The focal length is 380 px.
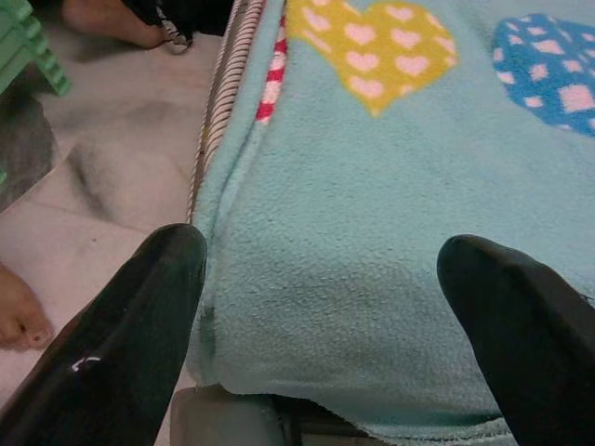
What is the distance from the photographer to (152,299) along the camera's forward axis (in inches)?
2.65

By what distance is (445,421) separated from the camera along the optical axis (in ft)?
0.638

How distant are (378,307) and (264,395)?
130 millimetres

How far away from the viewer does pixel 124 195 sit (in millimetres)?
690

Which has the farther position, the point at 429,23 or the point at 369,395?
the point at 429,23

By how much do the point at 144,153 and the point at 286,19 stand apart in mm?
587

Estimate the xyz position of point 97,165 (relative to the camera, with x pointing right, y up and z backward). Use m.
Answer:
(-0.389, 0.112, -0.718)

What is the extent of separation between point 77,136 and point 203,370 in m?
0.737

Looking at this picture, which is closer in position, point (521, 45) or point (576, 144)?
point (576, 144)

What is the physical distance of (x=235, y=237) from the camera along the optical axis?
0.151 meters

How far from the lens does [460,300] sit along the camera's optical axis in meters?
0.094

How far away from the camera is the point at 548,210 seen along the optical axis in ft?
0.576

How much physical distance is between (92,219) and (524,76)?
663 millimetres

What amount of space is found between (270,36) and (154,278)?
20.4 cm

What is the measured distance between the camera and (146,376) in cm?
6.6

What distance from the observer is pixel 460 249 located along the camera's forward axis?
95 mm

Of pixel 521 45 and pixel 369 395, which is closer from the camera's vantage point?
pixel 369 395

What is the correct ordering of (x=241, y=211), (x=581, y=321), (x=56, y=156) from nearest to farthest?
(x=581, y=321) → (x=241, y=211) → (x=56, y=156)

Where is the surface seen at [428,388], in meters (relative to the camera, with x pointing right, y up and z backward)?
(0.059, -0.077, -0.176)

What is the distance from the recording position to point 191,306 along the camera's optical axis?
91 mm

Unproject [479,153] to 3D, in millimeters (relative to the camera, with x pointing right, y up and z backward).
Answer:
(91, 36, -192)

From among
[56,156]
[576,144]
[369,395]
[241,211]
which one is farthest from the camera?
[56,156]
